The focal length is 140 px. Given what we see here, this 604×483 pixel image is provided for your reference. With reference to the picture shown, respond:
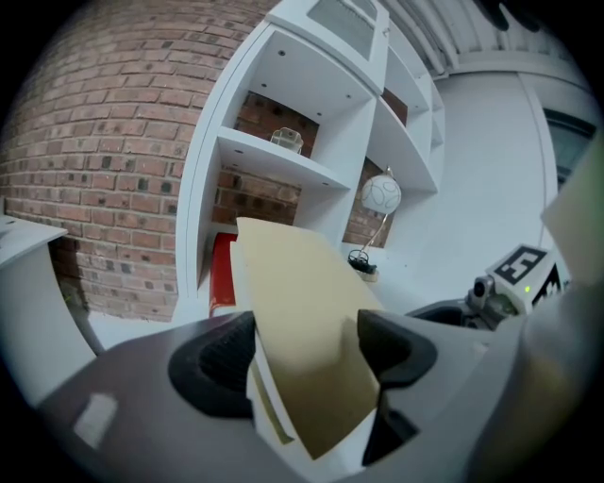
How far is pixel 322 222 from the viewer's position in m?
0.35

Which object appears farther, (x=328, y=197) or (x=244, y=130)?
(x=244, y=130)

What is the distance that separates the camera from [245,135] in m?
0.16

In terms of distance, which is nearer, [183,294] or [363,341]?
[363,341]

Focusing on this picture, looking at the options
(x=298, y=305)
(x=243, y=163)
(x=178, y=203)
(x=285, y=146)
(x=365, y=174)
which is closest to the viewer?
(x=298, y=305)

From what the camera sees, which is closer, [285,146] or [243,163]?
[285,146]

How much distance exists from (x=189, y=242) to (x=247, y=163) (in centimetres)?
20.8

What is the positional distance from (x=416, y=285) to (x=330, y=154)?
0.76 m

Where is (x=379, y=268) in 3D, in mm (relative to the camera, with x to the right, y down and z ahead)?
(355, 130, 622)

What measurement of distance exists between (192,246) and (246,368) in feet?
0.58

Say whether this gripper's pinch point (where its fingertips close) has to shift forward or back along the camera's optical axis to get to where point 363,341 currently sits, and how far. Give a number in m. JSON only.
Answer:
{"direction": "back", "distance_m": 0.034}

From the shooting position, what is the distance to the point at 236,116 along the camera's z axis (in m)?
0.29

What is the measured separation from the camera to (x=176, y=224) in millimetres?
152

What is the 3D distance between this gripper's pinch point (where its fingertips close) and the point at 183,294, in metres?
0.21

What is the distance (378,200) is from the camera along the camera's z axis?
15.53 inches

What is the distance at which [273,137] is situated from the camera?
22.2cm

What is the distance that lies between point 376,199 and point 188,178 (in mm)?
449

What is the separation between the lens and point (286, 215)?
551 millimetres

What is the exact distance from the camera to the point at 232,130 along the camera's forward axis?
150 mm

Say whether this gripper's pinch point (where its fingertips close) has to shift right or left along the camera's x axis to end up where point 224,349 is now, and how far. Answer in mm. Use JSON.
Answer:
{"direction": "left", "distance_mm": 42}

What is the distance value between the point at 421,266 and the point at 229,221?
3.171 ft

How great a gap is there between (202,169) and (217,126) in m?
0.06

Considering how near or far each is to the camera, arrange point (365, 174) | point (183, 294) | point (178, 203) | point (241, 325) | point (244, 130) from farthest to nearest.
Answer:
1. point (365, 174)
2. point (244, 130)
3. point (183, 294)
4. point (178, 203)
5. point (241, 325)

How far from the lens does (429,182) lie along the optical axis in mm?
560

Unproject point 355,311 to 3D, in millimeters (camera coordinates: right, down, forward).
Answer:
(42, 59, 107)

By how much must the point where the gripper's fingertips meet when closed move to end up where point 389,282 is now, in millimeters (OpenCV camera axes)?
(324, 111, 392)

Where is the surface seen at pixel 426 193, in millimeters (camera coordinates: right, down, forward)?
(717, -280, 670)
